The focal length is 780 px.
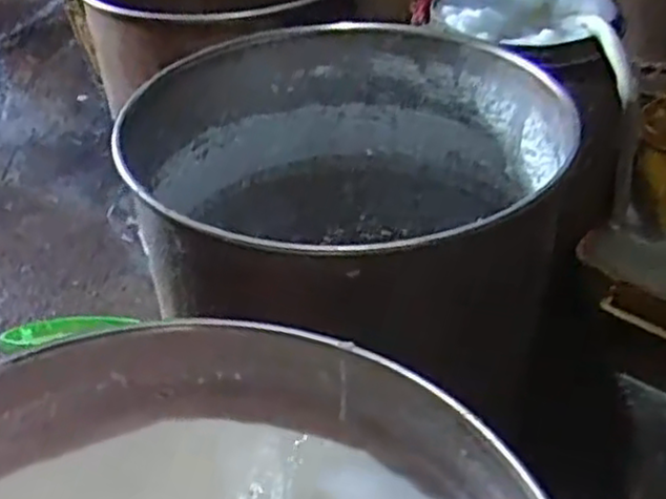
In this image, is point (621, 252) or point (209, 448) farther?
point (621, 252)

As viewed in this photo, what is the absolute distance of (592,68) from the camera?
146.8 cm

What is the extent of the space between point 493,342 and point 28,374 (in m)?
1.086

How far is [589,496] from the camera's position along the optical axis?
1584mm

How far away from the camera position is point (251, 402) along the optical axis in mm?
978

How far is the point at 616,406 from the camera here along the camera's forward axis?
1712 mm

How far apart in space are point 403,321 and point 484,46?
0.578 m

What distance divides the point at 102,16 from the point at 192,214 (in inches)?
20.71

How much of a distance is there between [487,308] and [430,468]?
876 millimetres

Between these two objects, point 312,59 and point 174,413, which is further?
point 312,59

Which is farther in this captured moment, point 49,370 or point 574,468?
point 574,468

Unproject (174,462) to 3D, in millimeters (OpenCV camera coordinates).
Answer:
(-196, 264, 953)

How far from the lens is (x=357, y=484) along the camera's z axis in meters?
0.879

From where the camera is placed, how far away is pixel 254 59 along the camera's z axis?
5.099 feet

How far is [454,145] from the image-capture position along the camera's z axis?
1.558 m

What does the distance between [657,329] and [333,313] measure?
0.648 m

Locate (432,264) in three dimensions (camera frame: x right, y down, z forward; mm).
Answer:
(205, 31, 1628)

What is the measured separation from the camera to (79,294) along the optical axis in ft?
7.094

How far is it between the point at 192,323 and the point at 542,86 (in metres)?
0.819

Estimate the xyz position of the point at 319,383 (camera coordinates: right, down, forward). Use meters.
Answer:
(-0.016, 0.162, 0.933)

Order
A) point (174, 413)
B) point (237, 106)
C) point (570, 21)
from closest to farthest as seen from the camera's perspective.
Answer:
point (174, 413) < point (570, 21) < point (237, 106)

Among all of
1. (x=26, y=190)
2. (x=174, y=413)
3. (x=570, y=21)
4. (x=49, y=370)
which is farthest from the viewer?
(x=26, y=190)

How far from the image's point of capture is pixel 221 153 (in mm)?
1657
